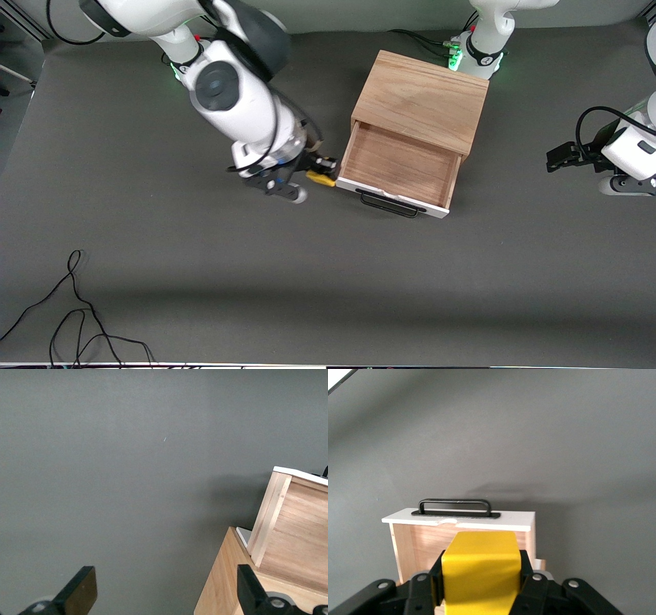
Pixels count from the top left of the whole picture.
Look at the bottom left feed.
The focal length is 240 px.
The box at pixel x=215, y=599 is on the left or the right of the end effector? Right
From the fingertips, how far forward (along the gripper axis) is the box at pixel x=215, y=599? 32.1 centimeters
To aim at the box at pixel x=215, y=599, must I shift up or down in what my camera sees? Down
